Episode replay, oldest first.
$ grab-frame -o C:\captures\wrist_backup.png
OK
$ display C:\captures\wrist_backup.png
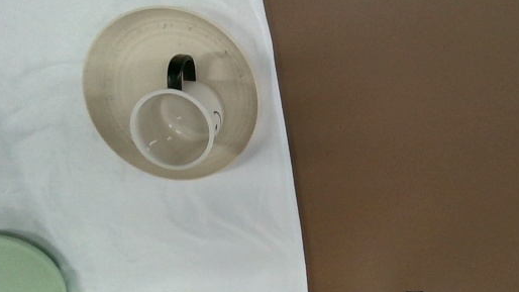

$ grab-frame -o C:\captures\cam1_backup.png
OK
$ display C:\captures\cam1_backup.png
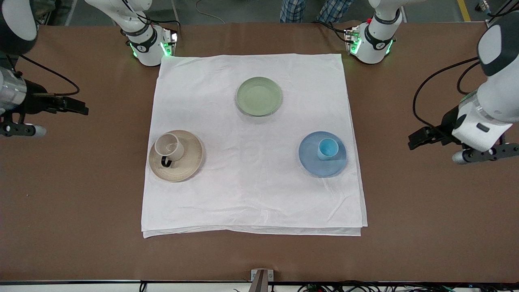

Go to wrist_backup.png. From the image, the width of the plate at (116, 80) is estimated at 225 mm.
